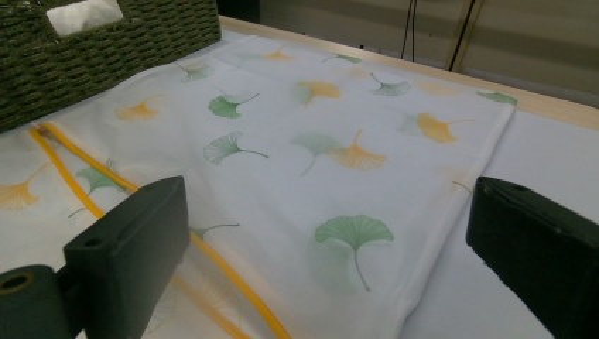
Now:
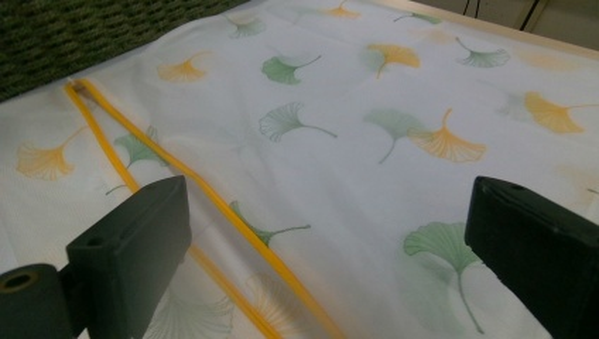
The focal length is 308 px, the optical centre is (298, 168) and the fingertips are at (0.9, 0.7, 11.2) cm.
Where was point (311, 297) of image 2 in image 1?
[239, 277]
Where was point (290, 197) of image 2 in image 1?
[224, 204]
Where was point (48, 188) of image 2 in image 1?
[15, 216]
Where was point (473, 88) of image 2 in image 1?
[381, 112]
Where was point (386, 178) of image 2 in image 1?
[305, 186]
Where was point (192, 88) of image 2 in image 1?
[146, 125]
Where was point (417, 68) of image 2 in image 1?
[337, 99]
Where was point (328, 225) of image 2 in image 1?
[254, 223]
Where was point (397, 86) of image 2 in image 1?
[320, 114]
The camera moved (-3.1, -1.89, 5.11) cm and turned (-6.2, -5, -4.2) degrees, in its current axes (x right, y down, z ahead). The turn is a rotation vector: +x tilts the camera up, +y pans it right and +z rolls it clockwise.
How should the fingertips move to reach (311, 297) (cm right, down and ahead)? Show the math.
In image 1: (239, 277)
Lens distortion: small
Without the rotation = (239, 277) rotated by (6.2, 5, 4.2) degrees = (262, 236)
Shift in y = 236 - 297 = -61 px
Pixels from centre = 236 - 168 = 68 px
Depth = (focal length * move down - pixels from centre * move ahead) / shift = (308 * (-1.89) - 68 * 5.11) / (-61) = (-582.12 - 347.48) / (-61) = -929.6 / (-61) = 15.2 cm
Right of the camera = (x - centre x) * depth / focal length = (311 - 298) * 15.2 / 308 = 0.6 cm
Down from the camera = (y - centre y) * depth / focal length = (297 - 168) * 15.2 / 308 = 6.4 cm
From the fingertips = (right, down, depth) - fingertips = (0.6, 6.4, 15.2) - (0.9, 0.7, 11.2) = (-0.3, 5.7, 4.0) cm
Is that point where the fingertips would close? no
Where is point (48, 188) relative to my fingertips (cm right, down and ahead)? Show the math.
In image 1: (15, 216)
Lens distortion: small
Without the rotation = (15, 216) rotated by (6.2, 5, 4.2) degrees = (61, 162)
Shift in y = 162 - 188 = -26 px
Pixels from centre = 162 - 168 = -6 px
Depth = (focal length * move down - pixels from centre * move ahead) / shift = (308 * (-1.89) - (-6) * 5.11) / (-26) = (-582.12 - (-30.66)) / (-26) = -551.46 / (-26) = 21.2 cm
Right of the camera ~ -17.4 cm
Down from the camera ~ 1.4 cm
From the fingertips = (right, down, depth) - fingertips = (-17.4, 1.4, 21.2) - (0.9, 0.7, 11.2) = (-18.3, 0.7, 10.0) cm
Is that point where the fingertips would close? no
